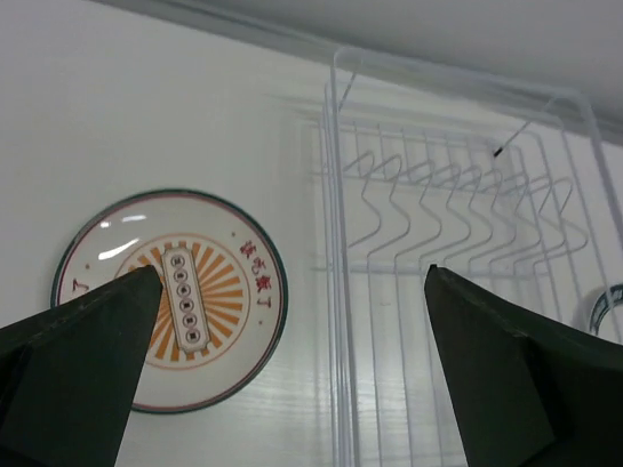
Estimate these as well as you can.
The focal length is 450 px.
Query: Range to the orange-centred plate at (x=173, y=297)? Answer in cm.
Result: 40.9 cm
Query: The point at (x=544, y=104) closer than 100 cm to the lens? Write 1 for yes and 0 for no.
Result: 1
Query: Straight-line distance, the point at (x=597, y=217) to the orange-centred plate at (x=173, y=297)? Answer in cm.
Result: 56.1 cm
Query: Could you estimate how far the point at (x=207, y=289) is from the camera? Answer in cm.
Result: 42.1 cm
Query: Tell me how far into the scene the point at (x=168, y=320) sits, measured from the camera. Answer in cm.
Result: 40.2 cm
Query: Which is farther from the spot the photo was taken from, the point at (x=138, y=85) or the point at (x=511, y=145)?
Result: the point at (x=511, y=145)
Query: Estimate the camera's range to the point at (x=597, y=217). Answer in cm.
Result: 60.9 cm
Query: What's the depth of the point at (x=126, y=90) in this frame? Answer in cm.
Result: 47.1 cm
